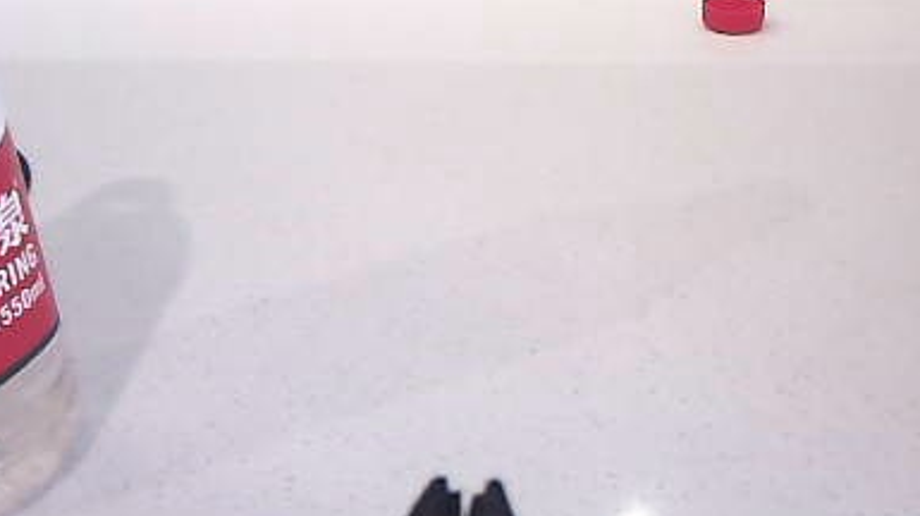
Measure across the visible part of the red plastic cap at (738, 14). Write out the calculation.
Physical span ≈ 3.1 cm
Opposite edges: (703, 14), (763, 14)
Span in pixels = 763 - 703 = 60 px
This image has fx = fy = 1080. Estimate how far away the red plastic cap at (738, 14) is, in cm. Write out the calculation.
Depth = focal length × physical span / span in pixels = 1080 × 3.1 / 60 = 55.8 cm
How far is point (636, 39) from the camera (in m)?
0.555
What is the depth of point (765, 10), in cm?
57.7
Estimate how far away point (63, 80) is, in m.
0.512
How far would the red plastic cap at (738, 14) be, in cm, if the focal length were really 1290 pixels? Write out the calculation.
Depth = focal length × physical span / span in pixels = 1290 × 3.1 / 60 = 66.7 cm
